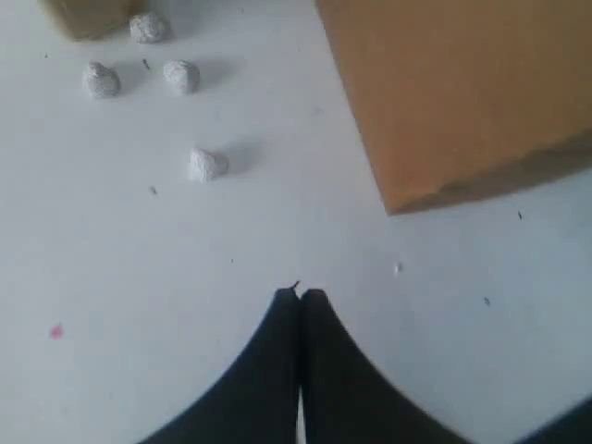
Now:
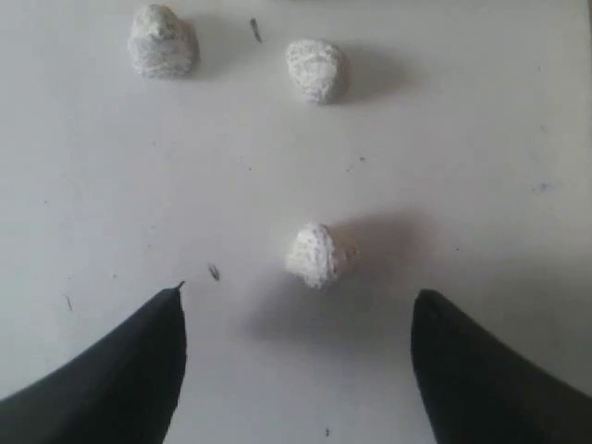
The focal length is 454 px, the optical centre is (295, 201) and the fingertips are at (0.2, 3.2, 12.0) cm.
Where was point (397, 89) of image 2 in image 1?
[226, 77]
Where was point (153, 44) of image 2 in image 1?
[95, 80]
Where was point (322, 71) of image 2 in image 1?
[180, 74]
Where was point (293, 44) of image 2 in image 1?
[165, 65]
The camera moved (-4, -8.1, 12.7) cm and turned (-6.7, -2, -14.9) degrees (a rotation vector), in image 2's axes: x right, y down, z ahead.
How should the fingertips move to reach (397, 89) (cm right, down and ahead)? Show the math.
Same point in image 1: (226, 77)
Lens distortion: small
Corrected for the turn = (226, 77) rotated by (6.7, 2, 14.9) degrees = (282, 7)
Disparity in x = 282 − 397 = -115 px
Pixels from centre = 282 − 295 = -13 px
Depth = (focal length × move right − pixels from centre × move ahead) ÷ disparity = (454 × (-4) − (-13) × 12.7) ÷ (-115) = (-1816 − (-165.1)) ÷ (-115) = -1650.9 ÷ (-115) = 14.4 cm
Right of the camera = (x − centre x) × depth ÷ focal length = (397 − 295) × 14.4 ÷ 454 = 3.2 cm
Down from the camera = (y − centre y) × depth ÷ focal length = (89 − 201) × 14.4 ÷ 454 = -3.6 cm
From the fingertips = (right, down, depth) − fingertips = (3.2, -3.6, 14.4) − (0.2, 3.2, 12.0) = (3.0, -6.8, 2.4) cm
Between the fingers? no
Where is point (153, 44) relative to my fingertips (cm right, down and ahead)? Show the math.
Same point in image 1: (95, 80)
Lens distortion: small
Corrected for the turn = (95, 80) rotated by (6.7, 2, 14.9) degrees = (151, -24)
Disparity in y = -24 − 44 = -68 px
Pixels from centre = -24 − 201 = -225 px
Depth = (focal length × move down − pixels from centre × move ahead) ÷ disparity = (454 × (-8.1) − (-225) × 12.7) ÷ (-68) = (-3677.4 − (-2857.5)) ÷ (-68) = -819.9 ÷ (-68) = 12.1 cm
Right of the camera = (x − centre x) × depth ÷ focal length = (153 − 295) × 12.1 ÷ 454 = -3.8 cm
Down from the camera = (y − centre y) × depth ÷ focal length = (44 − 201) × 12.1 ÷ 454 = -4.2 cm
From the fingertips = (right, down, depth) − fingertips = (-3.8, -4.2, 12.1) − (0.2, 3.2, 12.0) = (-4.0, -7.4, 0.1) cm
Between the fingers? no
